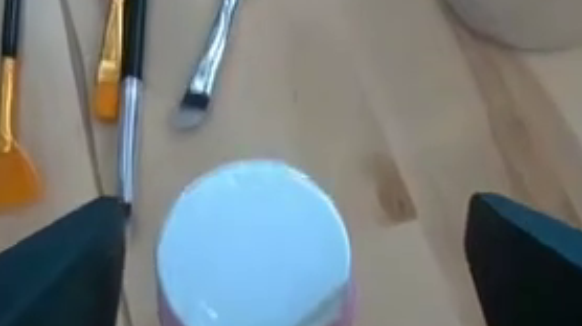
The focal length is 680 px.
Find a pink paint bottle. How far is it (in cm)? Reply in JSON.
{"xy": [252, 274], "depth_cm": 8.9}
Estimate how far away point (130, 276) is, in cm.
18.9
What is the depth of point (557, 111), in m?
0.21
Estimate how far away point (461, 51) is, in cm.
21.8
